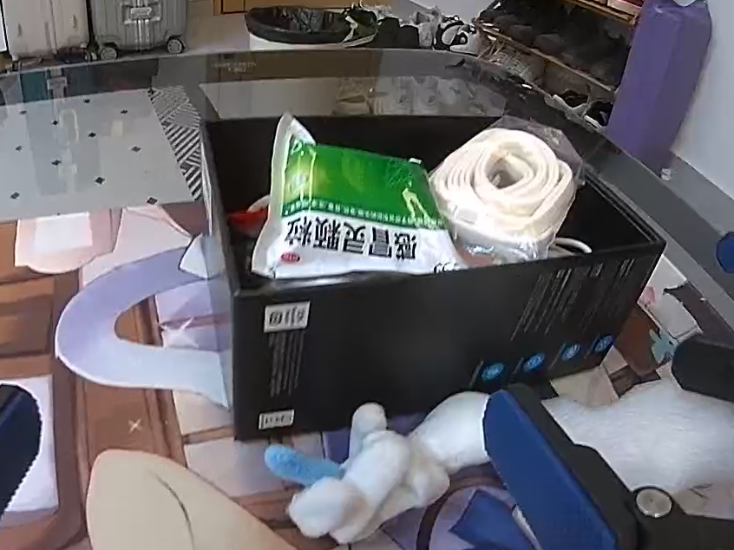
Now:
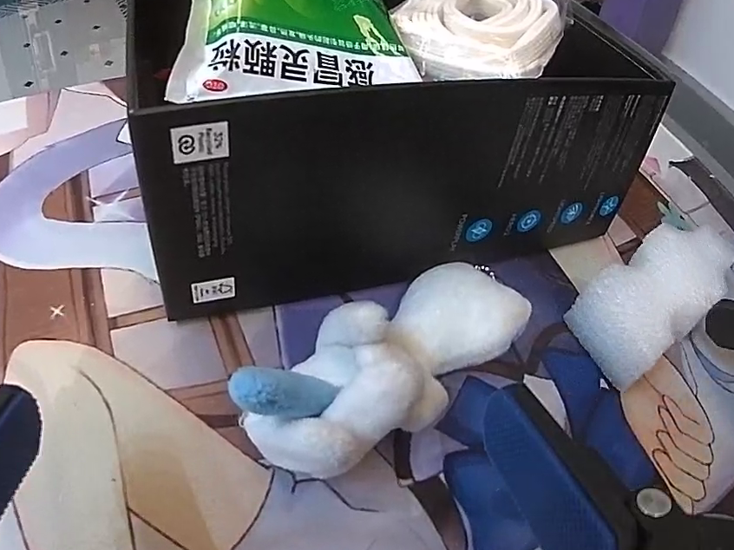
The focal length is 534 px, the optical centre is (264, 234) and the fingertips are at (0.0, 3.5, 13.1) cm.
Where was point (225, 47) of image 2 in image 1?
[298, 223]
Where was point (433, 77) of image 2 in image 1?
[464, 248]
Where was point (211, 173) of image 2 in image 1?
[290, 338]
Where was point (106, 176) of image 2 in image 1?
[171, 303]
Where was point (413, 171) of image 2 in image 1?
[444, 331]
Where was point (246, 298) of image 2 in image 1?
[301, 425]
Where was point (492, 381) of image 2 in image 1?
[498, 494]
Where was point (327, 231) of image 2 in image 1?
[372, 374]
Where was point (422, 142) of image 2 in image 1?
[454, 311]
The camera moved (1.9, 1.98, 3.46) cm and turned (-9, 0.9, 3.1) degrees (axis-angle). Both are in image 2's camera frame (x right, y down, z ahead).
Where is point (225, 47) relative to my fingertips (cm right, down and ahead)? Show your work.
Match in image 1: (298, 223)
Lens distortion: too large to triangulate
Depth by eye ≈ 14.3 cm
Right of the camera ≈ -1.1 cm
Down from the camera ≈ -5.2 cm
Offset = (right, down, depth) − fingertips = (-1.1, -5.2, 14.3) − (0.0, 3.5, 13.1) = (-1.1, -8.7, 1.2) cm
Is that point where the fingertips would close? no
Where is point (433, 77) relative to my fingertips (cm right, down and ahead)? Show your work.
Match in image 1: (464, 248)
Lens distortion: too large to triangulate
Depth by eye ≈ 17.1 cm
Right of the camera ≈ 5.8 cm
Down from the camera ≈ -5.4 cm
Offset = (right, down, depth) − fingertips = (5.8, -5.4, 17.1) − (0.0, 3.5, 13.1) = (5.8, -8.9, 4.0) cm
Is that point where the fingertips would close? no
